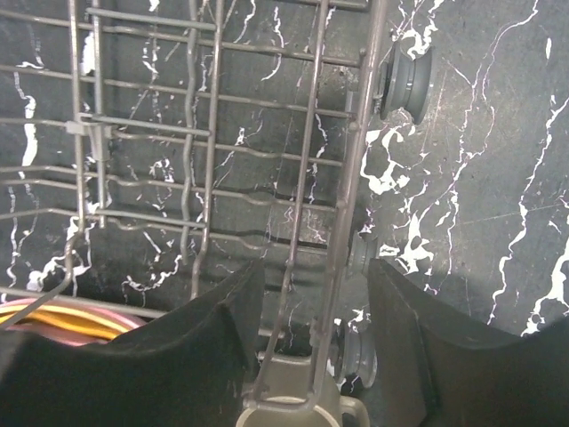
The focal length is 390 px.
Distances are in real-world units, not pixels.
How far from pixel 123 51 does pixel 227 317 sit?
0.671 ft

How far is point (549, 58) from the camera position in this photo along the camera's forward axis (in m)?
0.202

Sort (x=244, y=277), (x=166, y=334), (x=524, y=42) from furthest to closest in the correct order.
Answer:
(x=524, y=42), (x=244, y=277), (x=166, y=334)

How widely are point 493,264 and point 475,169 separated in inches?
2.56

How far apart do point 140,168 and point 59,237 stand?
8.1 cm

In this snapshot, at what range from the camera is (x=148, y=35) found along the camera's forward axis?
230 millimetres

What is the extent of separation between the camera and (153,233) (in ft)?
0.877

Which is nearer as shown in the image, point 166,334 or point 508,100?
point 166,334

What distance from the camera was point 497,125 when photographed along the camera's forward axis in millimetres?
216

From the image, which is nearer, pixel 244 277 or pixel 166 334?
pixel 166 334

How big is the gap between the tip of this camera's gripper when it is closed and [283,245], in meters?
0.107

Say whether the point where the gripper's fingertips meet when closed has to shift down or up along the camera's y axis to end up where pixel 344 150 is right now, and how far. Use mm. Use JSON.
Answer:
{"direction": "up", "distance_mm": 57}

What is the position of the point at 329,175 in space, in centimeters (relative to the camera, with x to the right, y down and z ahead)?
(2.8, -2.3, 23.9)

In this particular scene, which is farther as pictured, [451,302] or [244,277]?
[451,302]

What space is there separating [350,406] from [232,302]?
208 mm

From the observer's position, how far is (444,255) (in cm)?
24.2

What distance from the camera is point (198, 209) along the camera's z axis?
0.845ft

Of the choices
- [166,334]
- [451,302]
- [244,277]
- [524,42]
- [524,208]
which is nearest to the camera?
[166,334]

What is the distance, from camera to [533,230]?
228 millimetres

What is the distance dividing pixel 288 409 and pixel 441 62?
0.218 metres

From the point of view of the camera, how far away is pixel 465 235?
9.29 inches

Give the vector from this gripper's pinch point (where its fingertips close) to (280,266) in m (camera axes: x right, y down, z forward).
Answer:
(-0.009, 0.016, 0.112)

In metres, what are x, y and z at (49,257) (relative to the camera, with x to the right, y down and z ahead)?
(-0.164, 0.031, 0.285)

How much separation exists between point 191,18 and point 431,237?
0.195 metres

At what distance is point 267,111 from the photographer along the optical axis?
23.4cm

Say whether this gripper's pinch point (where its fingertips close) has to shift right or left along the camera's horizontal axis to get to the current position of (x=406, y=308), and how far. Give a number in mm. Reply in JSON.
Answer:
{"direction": "right", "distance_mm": 22}

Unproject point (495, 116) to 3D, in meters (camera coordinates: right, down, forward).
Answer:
(0.123, -0.056, 0.214)
